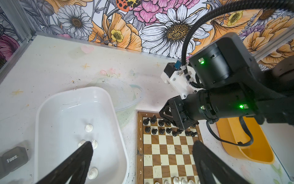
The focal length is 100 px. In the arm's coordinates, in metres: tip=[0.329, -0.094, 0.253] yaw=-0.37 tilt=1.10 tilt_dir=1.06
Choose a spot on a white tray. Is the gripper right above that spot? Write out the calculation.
White tray: pixel (63, 121)
Going straight down, the gripper lands at: (119, 161)
Offset right in the image ~ -0.164 m
Offset up in the image ~ 0.088 m
Image right, in the arm's axes = (cos(yaw), sin(yaw)) = (cos(-0.37), sin(-0.37)) = (0.932, -0.362)
Image up, in the arm's axes = (-sin(yaw), cos(yaw)) = (0.362, 0.932)
Move = offset right * image right + offset up * image up = -0.164 * (0.932, -0.362) + 0.088 * (0.362, 0.932) = (-0.121, 0.141) m
Target = tip + move = (0.329, -0.094) + (-0.121, 0.141) = (0.208, 0.047) m
Length of the move = sqrt((-0.121)**2 + 0.141**2) = 0.186 m
Lined up (within 0.02 m)? 0.186 >= 0.02, so no
